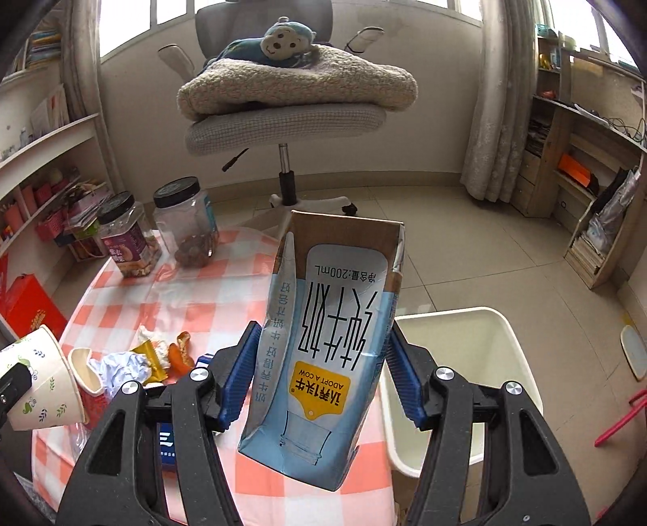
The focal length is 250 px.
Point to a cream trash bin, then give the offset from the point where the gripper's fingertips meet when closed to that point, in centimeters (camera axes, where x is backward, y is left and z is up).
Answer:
(502, 356), offset (-17.5, -28.5, -11.1)

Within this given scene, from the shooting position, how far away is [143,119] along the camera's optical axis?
88.8 centimetres

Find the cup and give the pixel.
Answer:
(39, 384)

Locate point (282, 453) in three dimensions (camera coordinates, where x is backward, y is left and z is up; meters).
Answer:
(-0.084, 0.018, -0.082)

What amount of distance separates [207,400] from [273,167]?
1.31m

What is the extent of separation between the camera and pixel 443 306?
68.2 cm

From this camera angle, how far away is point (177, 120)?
952 millimetres

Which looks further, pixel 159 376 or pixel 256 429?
pixel 159 376

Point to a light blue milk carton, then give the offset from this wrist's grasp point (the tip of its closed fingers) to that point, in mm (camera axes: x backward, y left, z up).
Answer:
(324, 344), offset (35, 1, 5)

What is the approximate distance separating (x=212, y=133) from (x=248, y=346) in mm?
459

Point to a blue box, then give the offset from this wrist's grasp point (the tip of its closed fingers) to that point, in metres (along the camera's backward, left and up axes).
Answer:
[166,445], offset (-0.041, 0.168, -0.155)

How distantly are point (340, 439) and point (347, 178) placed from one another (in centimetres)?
133.6

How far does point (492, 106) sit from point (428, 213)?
66.1 centimetres

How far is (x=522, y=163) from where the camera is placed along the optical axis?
988 mm

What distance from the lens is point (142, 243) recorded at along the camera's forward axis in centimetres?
41.7

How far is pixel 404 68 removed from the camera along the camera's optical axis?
0.92 meters

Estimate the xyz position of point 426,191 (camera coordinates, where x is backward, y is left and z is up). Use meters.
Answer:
(-1.268, -0.575, 0.404)

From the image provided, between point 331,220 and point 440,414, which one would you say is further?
point 331,220

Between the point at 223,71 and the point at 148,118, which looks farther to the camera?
the point at 148,118

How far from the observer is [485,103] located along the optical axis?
0.83 metres

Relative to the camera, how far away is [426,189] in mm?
1305
